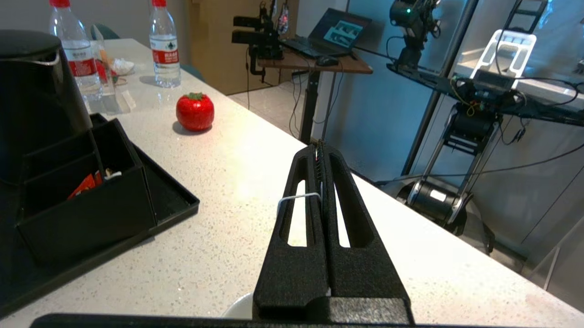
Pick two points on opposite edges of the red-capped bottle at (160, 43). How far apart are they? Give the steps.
Physical size ≈ 6.8 cm
Endpoints: (150, 45), (177, 41)
Apparent size = √((177 - 150)² + (45 - 41)²) = 27 px
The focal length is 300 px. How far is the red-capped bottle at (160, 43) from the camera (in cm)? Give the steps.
Distance = focal length × physical size / apparent size = 300 × 6.8 / 27 = 75.6 cm
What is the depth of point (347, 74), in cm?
170.5
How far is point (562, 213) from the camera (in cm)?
118.0
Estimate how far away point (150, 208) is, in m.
0.356
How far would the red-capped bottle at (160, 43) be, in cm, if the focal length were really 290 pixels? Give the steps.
Distance = focal length × physical size / apparent size = 290 × 6.8 / 27 = 73.0 cm
